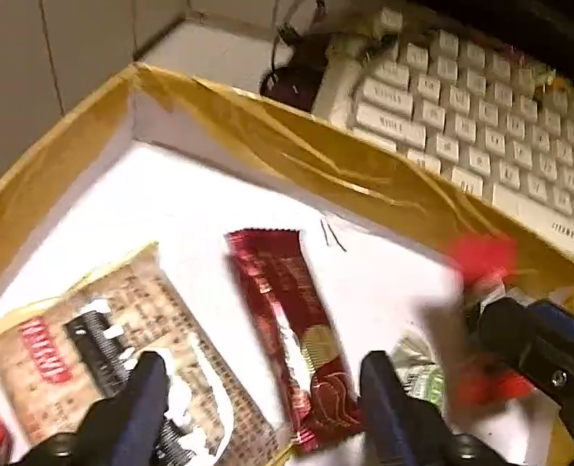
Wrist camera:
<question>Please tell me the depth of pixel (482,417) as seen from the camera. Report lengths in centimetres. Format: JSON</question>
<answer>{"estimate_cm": 15.6}</answer>
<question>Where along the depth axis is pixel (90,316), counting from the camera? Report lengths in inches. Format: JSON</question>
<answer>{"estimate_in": 5.1}</answer>
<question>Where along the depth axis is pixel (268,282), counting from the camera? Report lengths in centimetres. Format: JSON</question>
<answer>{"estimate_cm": 15.9}</answer>
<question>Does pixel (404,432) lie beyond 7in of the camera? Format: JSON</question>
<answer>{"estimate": false}</answer>
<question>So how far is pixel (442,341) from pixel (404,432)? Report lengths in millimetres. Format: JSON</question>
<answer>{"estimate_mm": 99}</answer>
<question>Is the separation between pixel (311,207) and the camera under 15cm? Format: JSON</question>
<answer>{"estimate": false}</answer>
